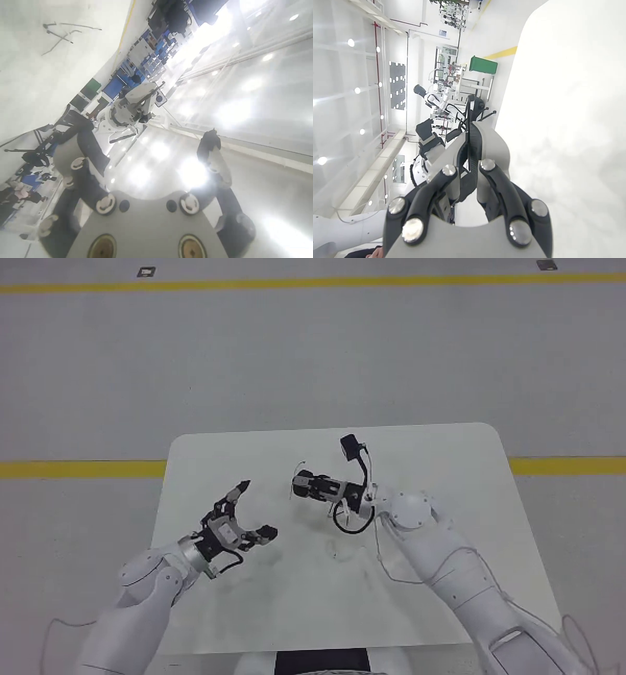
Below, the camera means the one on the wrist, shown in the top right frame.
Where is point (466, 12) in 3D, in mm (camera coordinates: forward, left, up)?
(4837, 110, 3935)

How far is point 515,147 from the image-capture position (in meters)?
0.378

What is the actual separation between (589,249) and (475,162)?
20.6cm

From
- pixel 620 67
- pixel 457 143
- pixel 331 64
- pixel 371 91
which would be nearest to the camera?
pixel 457 143

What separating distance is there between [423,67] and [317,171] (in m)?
5.039

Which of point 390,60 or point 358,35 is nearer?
point 358,35

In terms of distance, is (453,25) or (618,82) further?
(453,25)

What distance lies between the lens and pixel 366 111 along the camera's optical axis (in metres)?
5.244

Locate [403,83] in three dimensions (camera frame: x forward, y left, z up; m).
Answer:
(6.320, 2.980, 2.046)

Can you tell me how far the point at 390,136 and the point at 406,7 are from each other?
525.9 centimetres

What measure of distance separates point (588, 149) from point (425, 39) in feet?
23.305

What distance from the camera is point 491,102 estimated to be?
2.619 metres

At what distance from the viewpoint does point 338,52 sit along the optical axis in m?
4.037

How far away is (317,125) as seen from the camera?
362.4 cm

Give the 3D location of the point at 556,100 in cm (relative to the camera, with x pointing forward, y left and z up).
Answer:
(26.8, -16.5, 5.4)

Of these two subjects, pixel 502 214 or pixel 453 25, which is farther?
pixel 453 25

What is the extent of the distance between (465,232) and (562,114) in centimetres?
26.4

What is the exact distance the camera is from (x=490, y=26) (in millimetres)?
3274

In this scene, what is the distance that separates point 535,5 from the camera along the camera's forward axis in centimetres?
167.0

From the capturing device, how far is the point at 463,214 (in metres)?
3.336

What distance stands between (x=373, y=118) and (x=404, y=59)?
2.830m

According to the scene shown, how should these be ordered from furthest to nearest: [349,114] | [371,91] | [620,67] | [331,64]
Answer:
[371,91]
[349,114]
[331,64]
[620,67]

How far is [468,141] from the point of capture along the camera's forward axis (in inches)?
4.71
